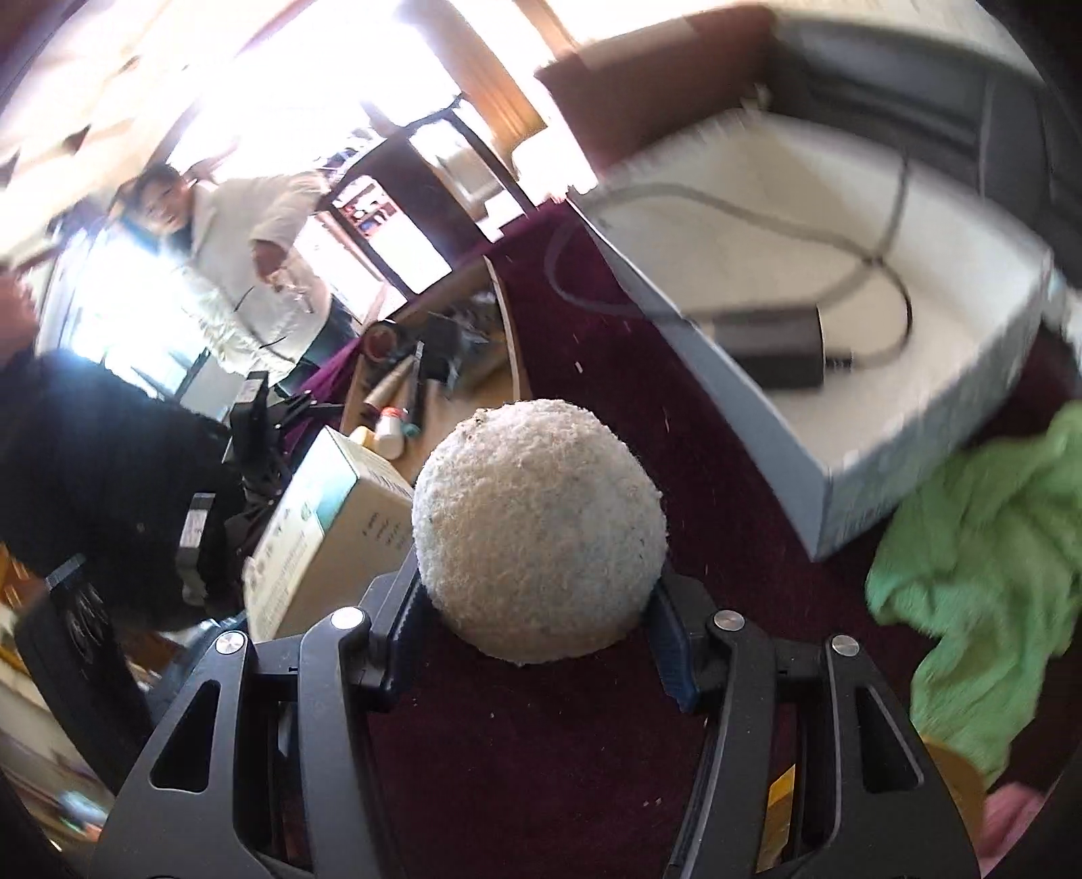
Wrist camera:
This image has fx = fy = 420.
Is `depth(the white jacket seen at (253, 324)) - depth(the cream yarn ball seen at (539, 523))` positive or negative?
Positive
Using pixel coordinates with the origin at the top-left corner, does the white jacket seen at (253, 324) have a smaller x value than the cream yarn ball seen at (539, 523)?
Yes
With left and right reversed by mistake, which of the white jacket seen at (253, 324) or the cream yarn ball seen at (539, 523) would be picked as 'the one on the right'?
The white jacket
